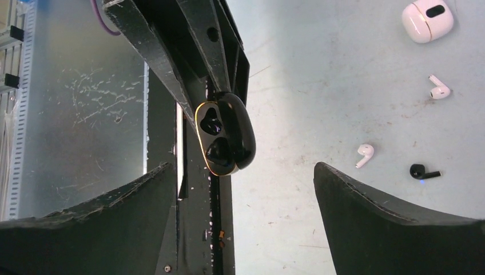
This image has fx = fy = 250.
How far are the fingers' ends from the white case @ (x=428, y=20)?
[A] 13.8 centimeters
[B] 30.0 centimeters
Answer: [B] 30.0 centimeters
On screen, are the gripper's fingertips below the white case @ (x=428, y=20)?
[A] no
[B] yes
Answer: [B] yes
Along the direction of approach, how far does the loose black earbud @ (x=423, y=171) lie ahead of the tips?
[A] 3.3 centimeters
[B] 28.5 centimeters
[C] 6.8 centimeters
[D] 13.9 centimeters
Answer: [C] 6.8 centimeters
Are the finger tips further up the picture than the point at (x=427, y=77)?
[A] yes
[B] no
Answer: [B] no
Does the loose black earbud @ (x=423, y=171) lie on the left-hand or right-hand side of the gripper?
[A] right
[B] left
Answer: [A] right
